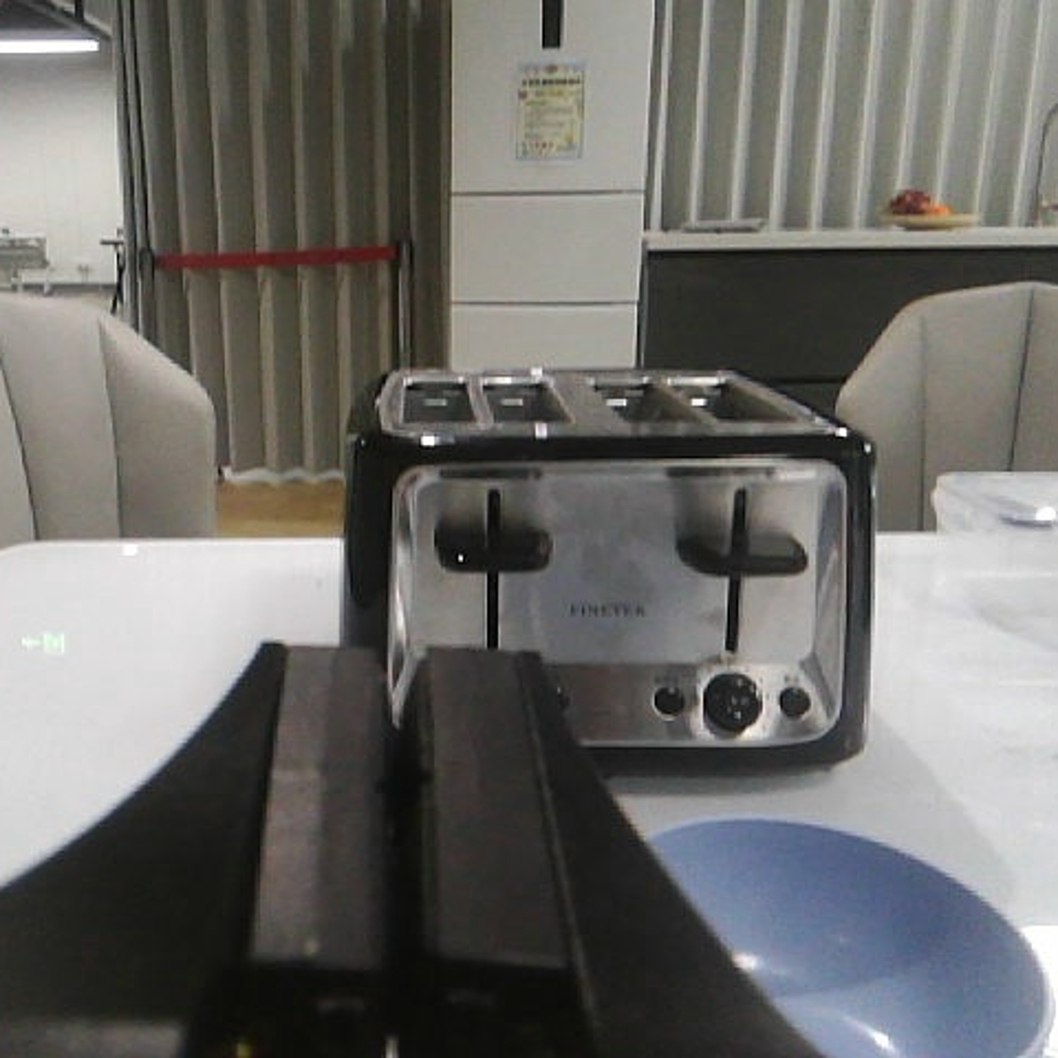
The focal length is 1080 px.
Getting the toaster to the blue bowl @ (851, 937) means moving it which way on screen, right or left? Answer: right
Is the toaster too wide for fingers limited to a 5 inches opening? Answer: yep
With respect to the picture, does the toaster head down or up to reach the blue bowl @ (851, 937)? Answer: down
